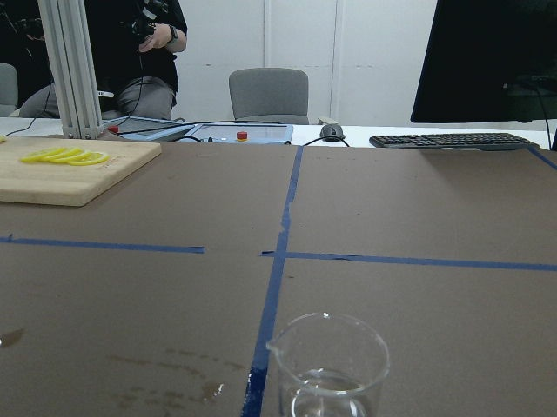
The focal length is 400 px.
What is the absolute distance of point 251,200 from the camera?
492 mm

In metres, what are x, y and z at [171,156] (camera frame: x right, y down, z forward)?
(-0.177, -0.083, 0.661)

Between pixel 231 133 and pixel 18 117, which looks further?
pixel 18 117

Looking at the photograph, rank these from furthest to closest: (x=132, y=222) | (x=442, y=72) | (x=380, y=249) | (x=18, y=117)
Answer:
(x=18, y=117) > (x=442, y=72) > (x=132, y=222) > (x=380, y=249)

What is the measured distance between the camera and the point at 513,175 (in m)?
0.599

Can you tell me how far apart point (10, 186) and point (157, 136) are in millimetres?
651

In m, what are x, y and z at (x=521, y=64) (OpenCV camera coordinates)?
(0.455, -0.268, 0.754)

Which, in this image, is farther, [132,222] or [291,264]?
[132,222]

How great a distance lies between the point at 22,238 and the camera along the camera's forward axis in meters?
0.394

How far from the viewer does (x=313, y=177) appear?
0.574 meters

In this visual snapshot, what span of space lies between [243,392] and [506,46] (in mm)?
773

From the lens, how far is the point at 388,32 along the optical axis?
2.391 metres

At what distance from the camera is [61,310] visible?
0.292m

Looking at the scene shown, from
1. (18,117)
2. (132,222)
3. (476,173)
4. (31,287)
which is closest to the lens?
(31,287)

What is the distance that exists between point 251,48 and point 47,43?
1961mm

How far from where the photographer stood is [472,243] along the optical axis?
39.7 cm

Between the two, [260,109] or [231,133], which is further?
[260,109]

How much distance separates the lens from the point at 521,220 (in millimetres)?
449

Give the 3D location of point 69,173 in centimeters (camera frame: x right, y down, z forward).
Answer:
(-27.3, -4.4, 52.2)

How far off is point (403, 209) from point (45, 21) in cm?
64.3

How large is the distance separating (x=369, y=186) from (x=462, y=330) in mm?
288

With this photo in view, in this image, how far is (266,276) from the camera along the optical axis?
1.108 feet

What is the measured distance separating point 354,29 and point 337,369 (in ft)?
8.141
